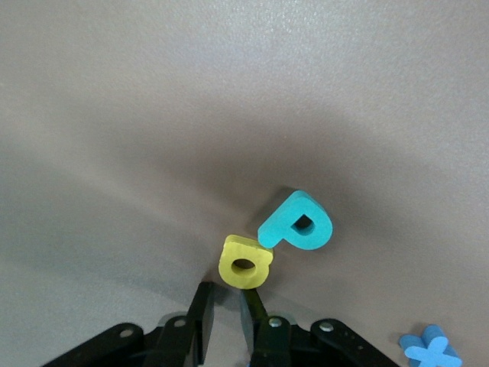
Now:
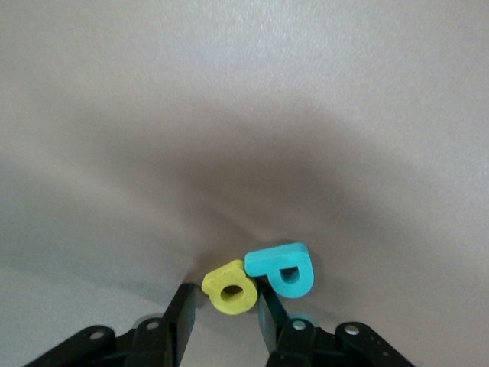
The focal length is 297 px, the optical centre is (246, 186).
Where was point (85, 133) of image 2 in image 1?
[87, 60]
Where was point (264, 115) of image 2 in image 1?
[280, 33]
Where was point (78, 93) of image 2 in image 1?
[78, 14]
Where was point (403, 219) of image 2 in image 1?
[433, 150]
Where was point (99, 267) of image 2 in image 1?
[106, 213]
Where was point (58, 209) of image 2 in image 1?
[61, 148]
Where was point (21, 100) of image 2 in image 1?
[17, 24]
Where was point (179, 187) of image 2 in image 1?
[189, 119]
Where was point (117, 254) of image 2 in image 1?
[124, 198]
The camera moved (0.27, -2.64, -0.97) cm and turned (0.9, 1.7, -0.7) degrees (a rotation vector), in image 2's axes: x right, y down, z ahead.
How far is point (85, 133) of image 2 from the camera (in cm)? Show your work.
In image 1: (87, 60)
Lens distortion: small
With the camera's turn undone = (87, 60) rotated by (-0.9, -1.7, 0.7) degrees = (78, 61)
Parallax in y = 61 - 133 = -72 px
Pixels from centre = 61 - 186 = -125 px
Depth = (focal length * move down - pixels from centre * move ahead) / parallax = (297 * (-2.64) - (-125) * (-0.97)) / (-72) = (-784.08 - 121.25) / (-72) = -905.33 / (-72) = 12.6 cm
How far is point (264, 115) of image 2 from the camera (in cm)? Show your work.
In image 1: (280, 33)
Lens distortion: small
With the camera's turn undone = (280, 33) rotated by (-0.9, -1.7, 0.7) degrees = (273, 40)
Parallax in y = 40 - 115 = -75 px
Pixels from centre = 40 - 186 = -146 px
Depth = (focal length * move down - pixels from centre * move ahead) / parallax = (297 * (-2.64) - (-146) * (-0.97)) / (-75) = (-784.08 - 141.62) / (-75) = -925.7 / (-75) = 12.3 cm
